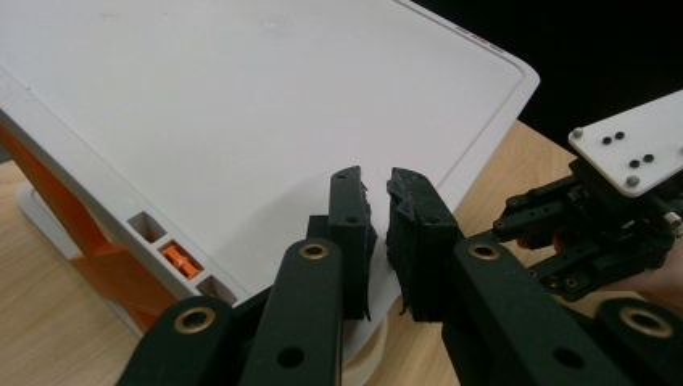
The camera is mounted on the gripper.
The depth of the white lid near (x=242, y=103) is 0.137 m.
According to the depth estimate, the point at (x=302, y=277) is 0.063 m from the camera.
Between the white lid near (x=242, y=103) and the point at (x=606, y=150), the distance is 0.207 m.
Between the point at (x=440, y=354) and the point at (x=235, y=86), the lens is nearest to the point at (x=235, y=86).
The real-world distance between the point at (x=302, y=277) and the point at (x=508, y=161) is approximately 0.455 m.
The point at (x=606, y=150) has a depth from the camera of 0.204 m.
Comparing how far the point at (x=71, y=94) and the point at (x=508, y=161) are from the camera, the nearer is the point at (x=71, y=94).
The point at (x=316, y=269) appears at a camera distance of 0.065 m.
